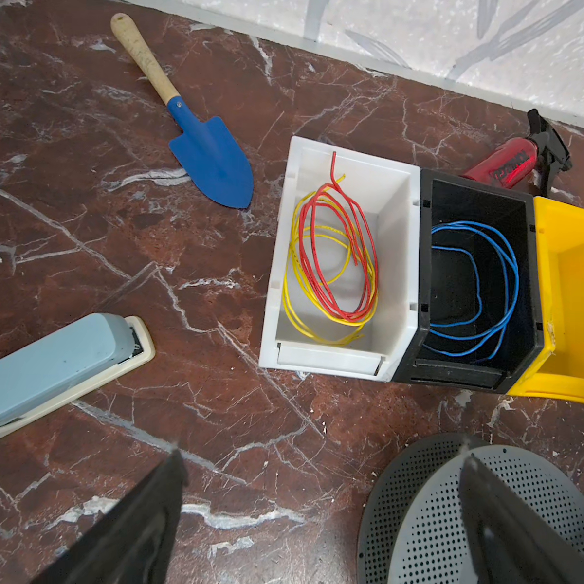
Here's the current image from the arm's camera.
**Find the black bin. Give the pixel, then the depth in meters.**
(424, 253), 0.279 m

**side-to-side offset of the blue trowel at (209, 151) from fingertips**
left 0.109 m

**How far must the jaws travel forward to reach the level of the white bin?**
0.176 m

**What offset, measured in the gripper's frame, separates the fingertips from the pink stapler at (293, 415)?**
The camera can't see the pink stapler from here.

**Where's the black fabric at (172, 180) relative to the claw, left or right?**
I don't see any black fabric in this image.

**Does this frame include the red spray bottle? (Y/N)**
Y

